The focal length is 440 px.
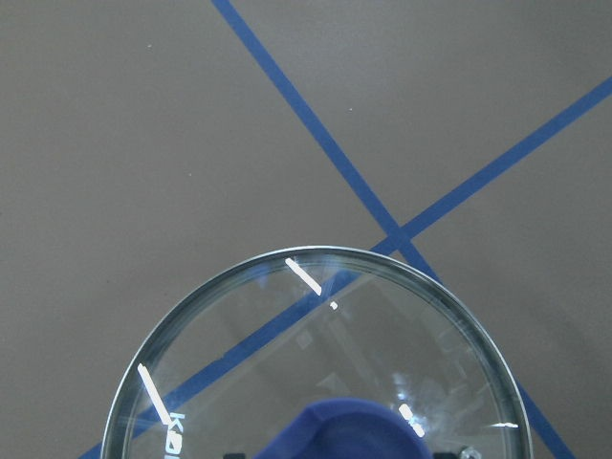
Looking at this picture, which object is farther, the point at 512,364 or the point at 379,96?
the point at 379,96

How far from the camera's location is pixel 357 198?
0.289 metres

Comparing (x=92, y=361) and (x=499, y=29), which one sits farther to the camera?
(x=499, y=29)

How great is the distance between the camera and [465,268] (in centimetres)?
28.5

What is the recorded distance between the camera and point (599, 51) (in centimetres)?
31.6

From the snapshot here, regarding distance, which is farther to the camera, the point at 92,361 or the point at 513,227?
the point at 513,227

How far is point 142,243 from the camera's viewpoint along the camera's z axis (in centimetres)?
27.9

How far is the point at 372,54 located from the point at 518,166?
0.126 meters

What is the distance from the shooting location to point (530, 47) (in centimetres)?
31.4

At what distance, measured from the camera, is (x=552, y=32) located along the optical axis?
12.47 inches

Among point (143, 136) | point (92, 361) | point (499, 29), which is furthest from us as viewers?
point (499, 29)

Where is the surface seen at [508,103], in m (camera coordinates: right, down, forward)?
(0.139, -0.088, 0.306)

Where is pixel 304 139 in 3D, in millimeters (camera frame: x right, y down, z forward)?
(-1, -61, 295)

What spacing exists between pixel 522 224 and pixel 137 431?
25.7cm

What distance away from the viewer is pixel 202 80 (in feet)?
0.981

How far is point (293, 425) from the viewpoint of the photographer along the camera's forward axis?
190 mm

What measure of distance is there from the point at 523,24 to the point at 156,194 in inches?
11.14

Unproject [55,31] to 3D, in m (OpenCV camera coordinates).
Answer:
(-0.170, -0.136, 0.301)

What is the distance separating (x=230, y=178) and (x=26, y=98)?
14.6cm

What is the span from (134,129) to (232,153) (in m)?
0.066

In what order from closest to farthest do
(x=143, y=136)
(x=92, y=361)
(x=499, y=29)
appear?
(x=92, y=361) → (x=143, y=136) → (x=499, y=29)

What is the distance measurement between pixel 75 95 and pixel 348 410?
10.27 inches

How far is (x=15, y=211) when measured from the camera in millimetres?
279
